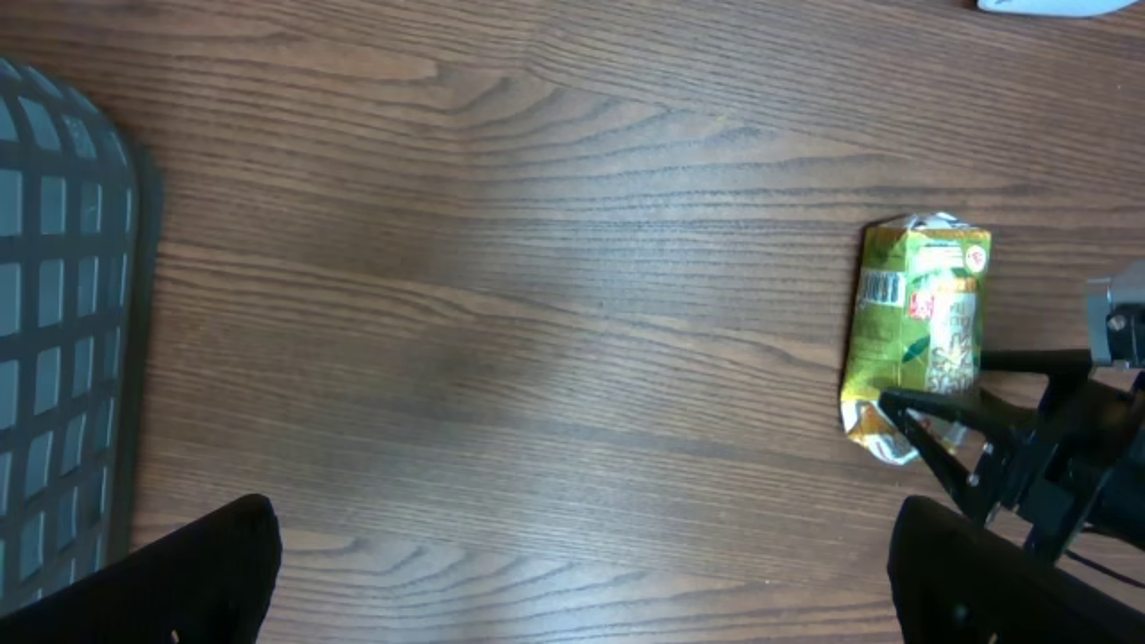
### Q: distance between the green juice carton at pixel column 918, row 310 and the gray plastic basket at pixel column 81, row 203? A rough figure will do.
41 cm

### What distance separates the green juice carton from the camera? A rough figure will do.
32 cm

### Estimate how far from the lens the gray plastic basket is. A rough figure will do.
24 cm

